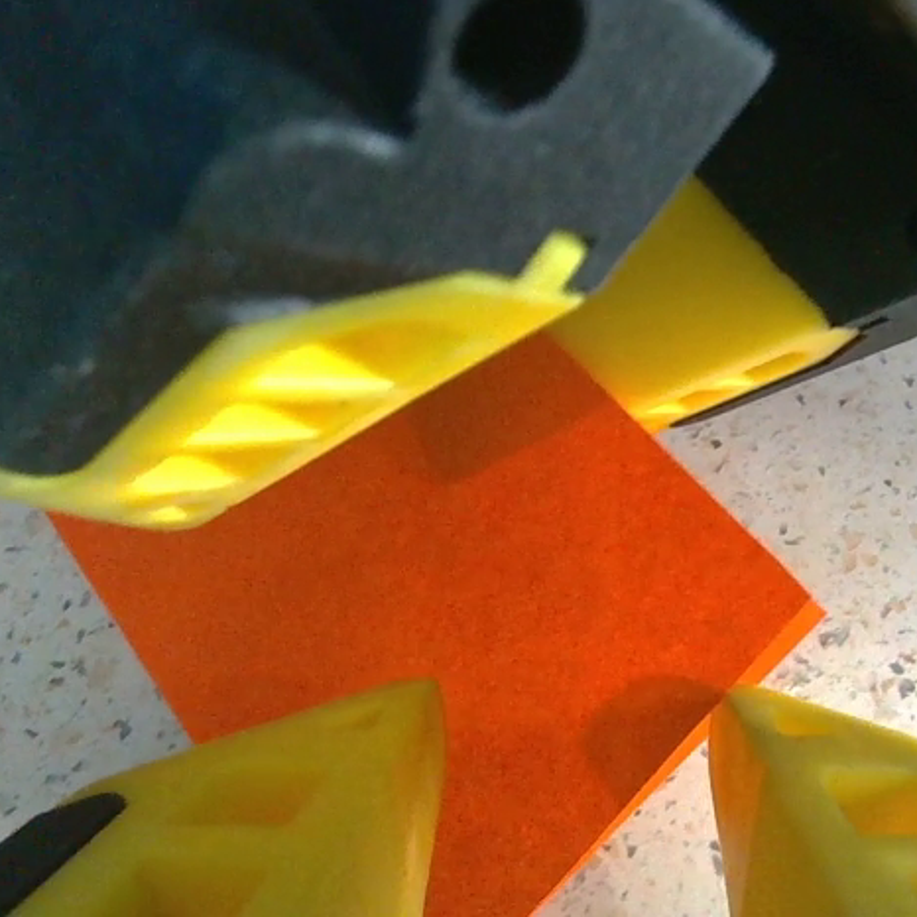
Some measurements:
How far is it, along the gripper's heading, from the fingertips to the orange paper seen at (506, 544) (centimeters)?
1.5 centimetres
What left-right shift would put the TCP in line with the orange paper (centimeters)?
0.9 centimetres left
